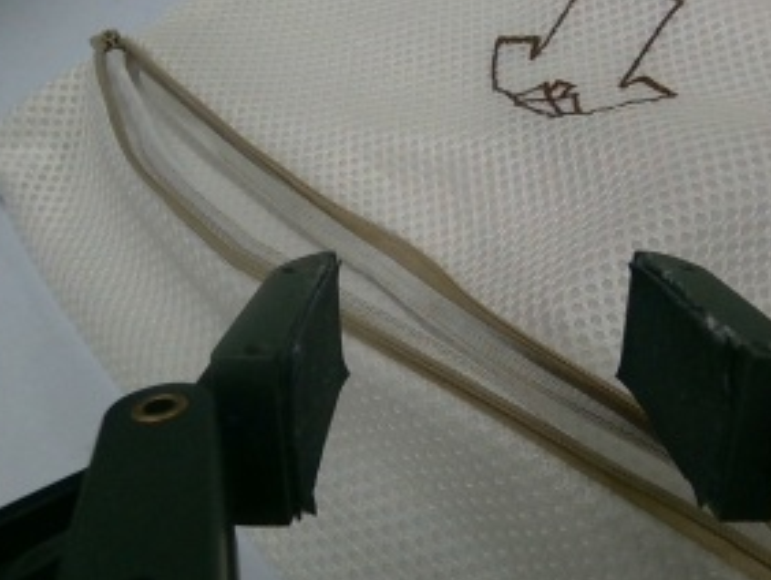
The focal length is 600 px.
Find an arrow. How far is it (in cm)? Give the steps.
Location: (564, 75)
Endpoints: (500, 35), (647, 49)
Apparent size = sqrt((647 - 500)^2 + (49 - 35)^2) = 148 px
Real size ≈ 4.8 cm
Depth = focal length * real size / apparent size = 600 * 4.8 / 148 = 19.5 cm
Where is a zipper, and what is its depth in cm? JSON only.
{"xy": [414, 274], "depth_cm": 16.2}
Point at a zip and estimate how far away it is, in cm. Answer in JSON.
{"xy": [747, 556], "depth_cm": 9.6}
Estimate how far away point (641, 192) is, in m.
0.156
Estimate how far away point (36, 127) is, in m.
0.199
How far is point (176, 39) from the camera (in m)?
0.216
